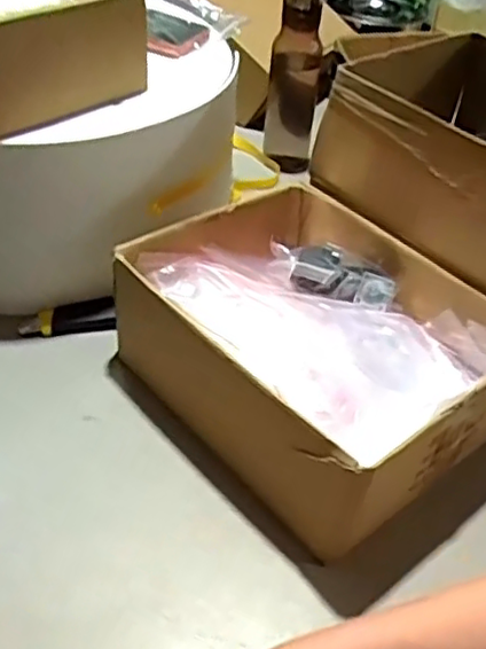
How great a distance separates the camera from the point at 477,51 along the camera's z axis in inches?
30.82

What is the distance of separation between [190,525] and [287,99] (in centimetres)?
66.9

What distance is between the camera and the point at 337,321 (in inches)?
26.14

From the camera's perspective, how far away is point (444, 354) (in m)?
0.702

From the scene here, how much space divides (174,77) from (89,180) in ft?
0.563

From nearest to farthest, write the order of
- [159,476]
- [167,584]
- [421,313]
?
[167,584] → [159,476] → [421,313]

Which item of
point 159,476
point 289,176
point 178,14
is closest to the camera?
point 159,476

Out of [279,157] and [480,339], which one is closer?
[480,339]

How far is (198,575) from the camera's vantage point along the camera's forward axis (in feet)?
1.901

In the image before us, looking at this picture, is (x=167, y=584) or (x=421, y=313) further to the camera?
(x=421, y=313)

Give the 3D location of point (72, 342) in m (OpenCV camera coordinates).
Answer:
(-0.174, 0.018, 0.759)

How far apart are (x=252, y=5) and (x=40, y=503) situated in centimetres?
94.7

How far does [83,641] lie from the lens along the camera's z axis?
539 millimetres

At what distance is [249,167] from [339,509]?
0.670 m

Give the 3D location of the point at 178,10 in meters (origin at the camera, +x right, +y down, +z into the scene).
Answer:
(-0.081, -0.395, 0.925)

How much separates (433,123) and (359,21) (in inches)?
28.58

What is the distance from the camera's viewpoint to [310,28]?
3.126 ft

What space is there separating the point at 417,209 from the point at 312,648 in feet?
1.426

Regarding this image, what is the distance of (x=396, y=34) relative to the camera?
1227 mm

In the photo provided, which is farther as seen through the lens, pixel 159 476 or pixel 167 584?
pixel 159 476

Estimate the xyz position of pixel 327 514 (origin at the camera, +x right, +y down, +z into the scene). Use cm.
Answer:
(6.3, 14.2, 54.6)

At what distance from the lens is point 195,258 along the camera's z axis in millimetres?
728

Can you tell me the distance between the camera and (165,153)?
750mm
